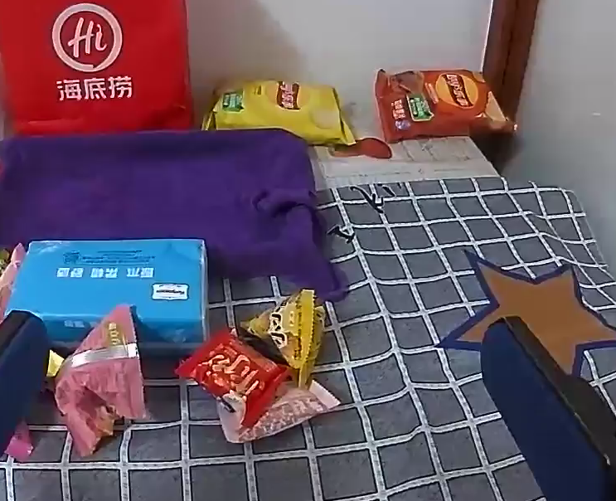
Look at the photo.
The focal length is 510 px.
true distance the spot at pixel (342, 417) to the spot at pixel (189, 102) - 16.1in
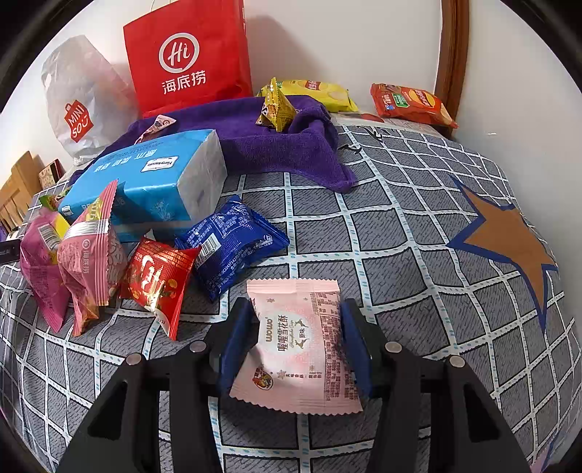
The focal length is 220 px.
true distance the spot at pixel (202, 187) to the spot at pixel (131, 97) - 17.0in
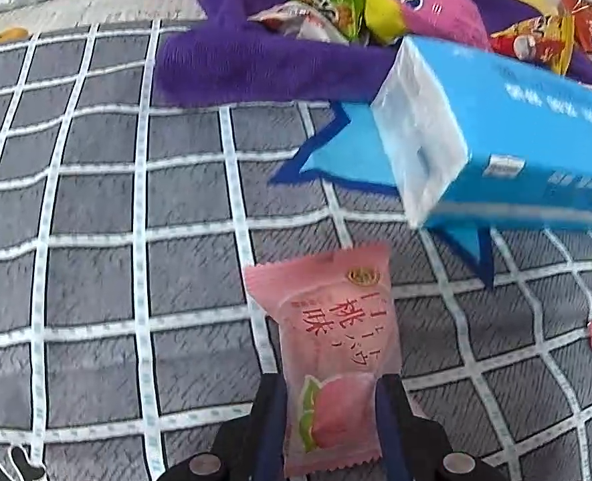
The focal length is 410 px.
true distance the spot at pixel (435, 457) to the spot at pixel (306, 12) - 9.1in
